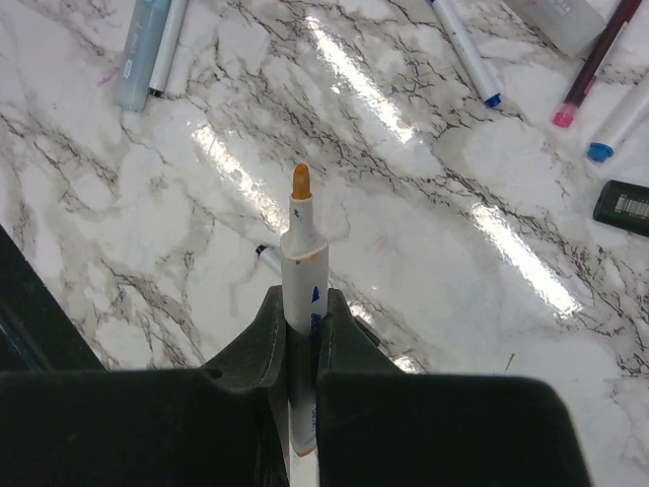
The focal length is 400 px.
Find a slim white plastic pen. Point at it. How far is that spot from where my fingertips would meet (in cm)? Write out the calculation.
Where the fingertips would meet: at (310, 298), depth ~ 14.9 cm
Slim white plastic pen: at (302, 246), depth ~ 9.6 cm
Ahead = object depth - fingertip depth = 9.6 - 14.9 = -5.3 cm
Right of the fingertips ~ 0.0 cm
Down from the fingertips ~ -2.0 cm
Straight-line distance = sqrt(ahead**2 + right**2 + down**2) = sqrt((-5.3)**2 + 0.0**2 + (-2.0)**2) = 5.7 cm
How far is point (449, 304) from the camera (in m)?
0.254
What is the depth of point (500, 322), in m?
0.248
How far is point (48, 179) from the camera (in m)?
0.323
